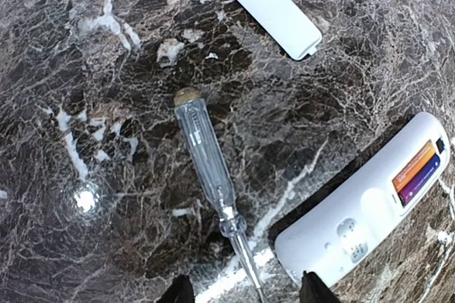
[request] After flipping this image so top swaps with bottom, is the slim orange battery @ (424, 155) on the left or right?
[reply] right
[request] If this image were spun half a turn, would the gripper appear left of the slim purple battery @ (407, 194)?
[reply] no
